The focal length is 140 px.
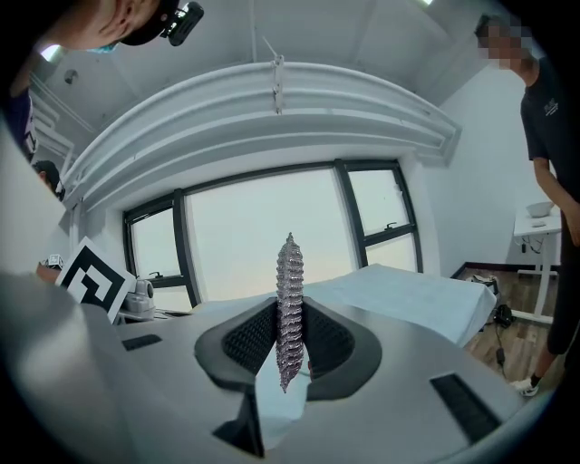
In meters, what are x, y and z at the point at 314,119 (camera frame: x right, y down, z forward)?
(0.225, -0.983, 1.008)

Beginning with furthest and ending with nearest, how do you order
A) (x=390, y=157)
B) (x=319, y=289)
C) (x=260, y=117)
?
(x=390, y=157), (x=260, y=117), (x=319, y=289)

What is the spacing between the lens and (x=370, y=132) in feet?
3.669

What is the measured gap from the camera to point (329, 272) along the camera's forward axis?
1.303m

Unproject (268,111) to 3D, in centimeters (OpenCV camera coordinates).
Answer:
(-15.0, -89.6, 83.2)

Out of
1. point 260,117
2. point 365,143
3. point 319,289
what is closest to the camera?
point 319,289

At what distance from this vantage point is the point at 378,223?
1.365m

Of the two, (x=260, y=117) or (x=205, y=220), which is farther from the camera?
(x=205, y=220)

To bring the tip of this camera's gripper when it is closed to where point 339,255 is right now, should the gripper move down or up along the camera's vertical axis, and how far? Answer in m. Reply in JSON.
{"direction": "down", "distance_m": 0.203}

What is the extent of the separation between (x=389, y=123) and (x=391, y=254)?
1.473 metres

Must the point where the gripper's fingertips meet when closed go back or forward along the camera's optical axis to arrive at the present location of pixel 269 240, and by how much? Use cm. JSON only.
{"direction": "forward", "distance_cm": 118.8}

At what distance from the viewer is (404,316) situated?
0.328 meters

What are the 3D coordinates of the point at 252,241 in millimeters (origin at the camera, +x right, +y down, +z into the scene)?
(-348, 112, 1283)

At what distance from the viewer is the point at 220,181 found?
1262mm

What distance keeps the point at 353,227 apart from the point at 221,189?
1398mm

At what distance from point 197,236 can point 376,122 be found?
2215mm

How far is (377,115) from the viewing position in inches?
37.55

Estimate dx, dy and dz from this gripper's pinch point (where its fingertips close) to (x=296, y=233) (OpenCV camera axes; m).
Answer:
(0.086, -0.019, 1.213)

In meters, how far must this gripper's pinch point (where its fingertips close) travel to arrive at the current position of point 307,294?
0.741

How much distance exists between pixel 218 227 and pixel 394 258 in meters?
1.978

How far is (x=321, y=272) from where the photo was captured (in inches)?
51.05

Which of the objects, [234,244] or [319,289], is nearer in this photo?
[319,289]

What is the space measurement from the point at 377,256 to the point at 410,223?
0.671m

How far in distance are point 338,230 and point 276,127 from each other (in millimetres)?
1133

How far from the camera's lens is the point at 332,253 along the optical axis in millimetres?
1322

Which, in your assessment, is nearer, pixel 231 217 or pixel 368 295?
pixel 368 295

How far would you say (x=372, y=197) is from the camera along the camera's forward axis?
1388mm
